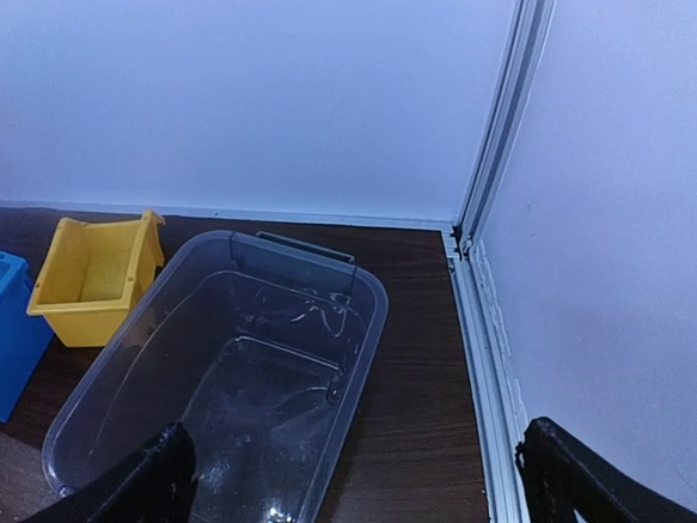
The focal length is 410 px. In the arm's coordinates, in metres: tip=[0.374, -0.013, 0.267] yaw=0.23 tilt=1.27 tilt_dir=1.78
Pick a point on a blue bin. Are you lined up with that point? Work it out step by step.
Blue bin: pixel (5, 340)
Going straight down, the gripper lands: below the image
Gap right in the image: about -0.332 m
Gap up in the image: about 0.115 m
Image right, in the arm's axes = (cos(yaw), sin(yaw)) = (cos(0.23), sin(0.23)) = (0.974, 0.228)
Image up, in the arm's axes = (-sin(yaw), cos(yaw)) = (-0.228, 0.974)
Move = gap right * image right + gap up * image up = -0.332 * (0.974, 0.228) + 0.115 * (-0.228, 0.974) = (-0.350, 0.036) m
New position = tip + move = (0.374, -0.013) + (-0.350, 0.036) = (0.024, 0.023) m
Distance to move = sqrt((-0.350)^2 + 0.036^2) = 0.352 m
Lined up (within 0.02 m)? 0.352 >= 0.02, so no
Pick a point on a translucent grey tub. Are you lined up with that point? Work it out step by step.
Translucent grey tub: pixel (249, 342)
Going straight down, the gripper lands: below the image
Gap right in the image: about -0.091 m
Gap up in the image: about 0.191 m
Image right, in the arm's axes = (cos(yaw), sin(yaw)) = (cos(0.23), sin(0.23)) = (0.974, 0.228)
Image up, in the arm's axes = (-sin(yaw), cos(yaw)) = (-0.228, 0.974)
Move = gap right * image right + gap up * image up = -0.091 * (0.974, 0.228) + 0.191 * (-0.228, 0.974) = (-0.132, 0.165) m
New position = tip + move = (0.374, -0.013) + (-0.132, 0.165) = (0.242, 0.152) m
Distance to move = sqrt((-0.132)^2 + 0.165^2) = 0.211 m
Lined up (within 0.02 m)? 0.211 >= 0.02, so no
